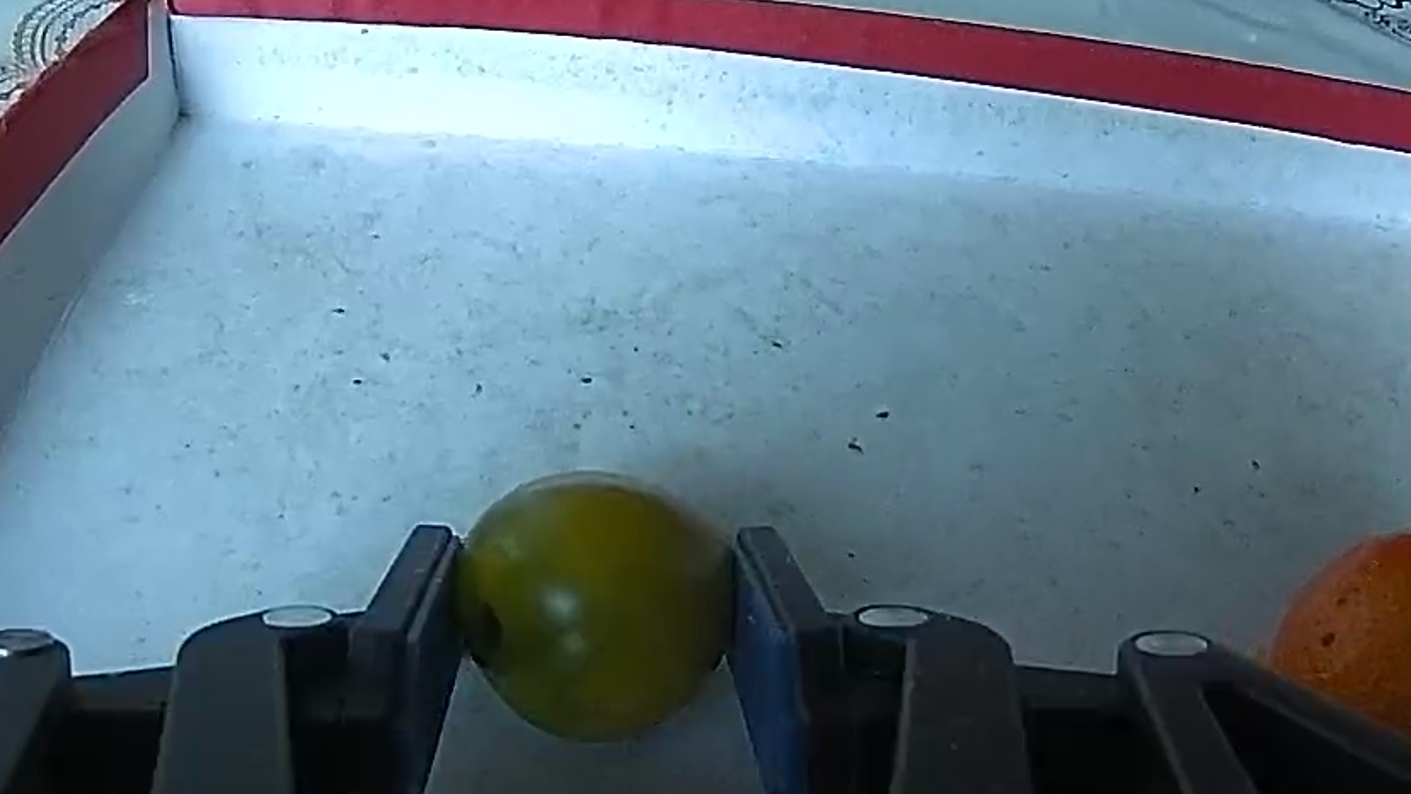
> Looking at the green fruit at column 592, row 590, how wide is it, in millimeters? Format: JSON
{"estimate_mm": 32}
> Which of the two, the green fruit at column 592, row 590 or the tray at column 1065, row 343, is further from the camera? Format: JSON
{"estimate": "tray"}
